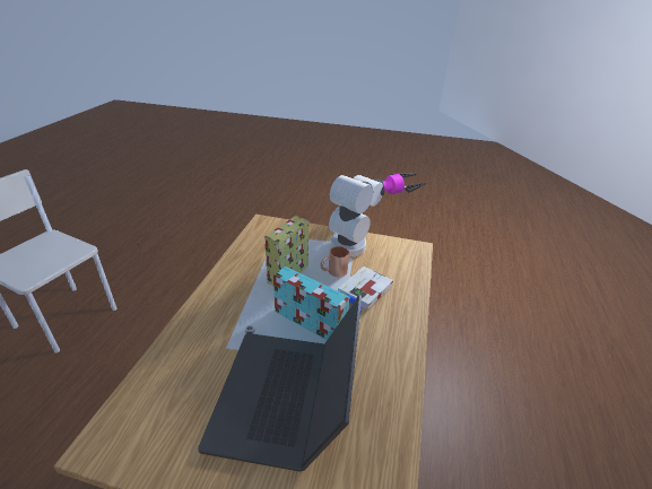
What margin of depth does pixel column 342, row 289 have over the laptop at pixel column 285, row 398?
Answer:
0.33 m more distance.
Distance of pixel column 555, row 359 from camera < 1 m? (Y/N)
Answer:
N
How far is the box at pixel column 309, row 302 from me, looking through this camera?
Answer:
Approximately 1.13 m.
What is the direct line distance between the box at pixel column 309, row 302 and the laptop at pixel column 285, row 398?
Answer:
roughly 0.26 m
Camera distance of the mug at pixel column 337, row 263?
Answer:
1.38 m.
